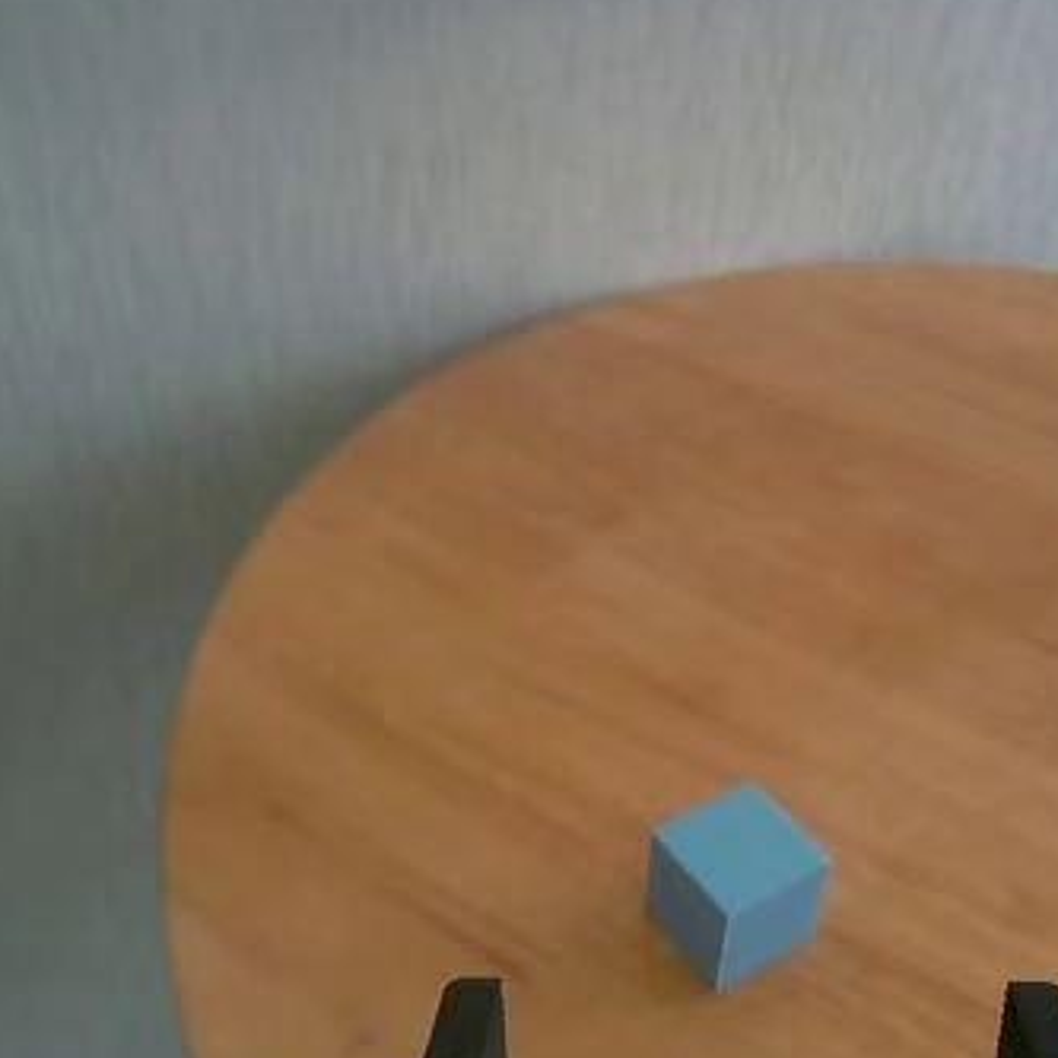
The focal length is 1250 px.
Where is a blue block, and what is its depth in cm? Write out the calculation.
Location: (735, 888)
Edge pixels: (660, 931), (809, 833)
Apparent size = sqrt((809 - 660)**2 + (931 - 833)**2) = 178 px
Actual size ~ 4.3 cm
Distance = focal length * actual size / apparent size = 1250 * 4.3 / 178 = 30.2 cm
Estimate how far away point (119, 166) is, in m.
0.428
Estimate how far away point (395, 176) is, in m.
0.474
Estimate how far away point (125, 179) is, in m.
0.431
